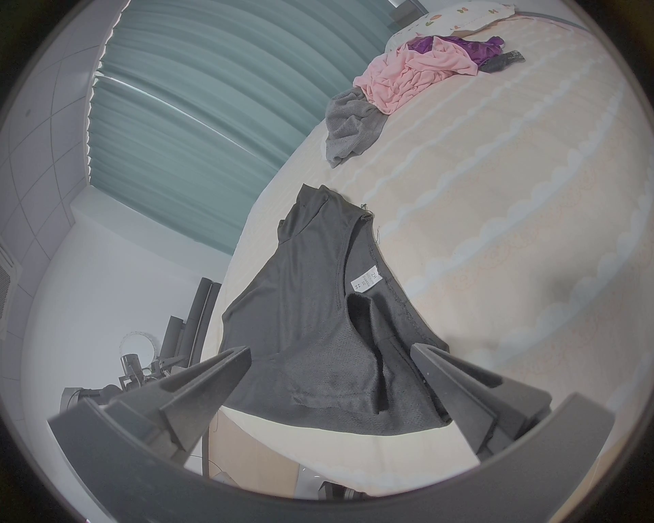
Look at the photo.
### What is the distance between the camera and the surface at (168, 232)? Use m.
1.948

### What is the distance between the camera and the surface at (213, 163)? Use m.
1.458

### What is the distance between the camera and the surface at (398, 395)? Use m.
0.107

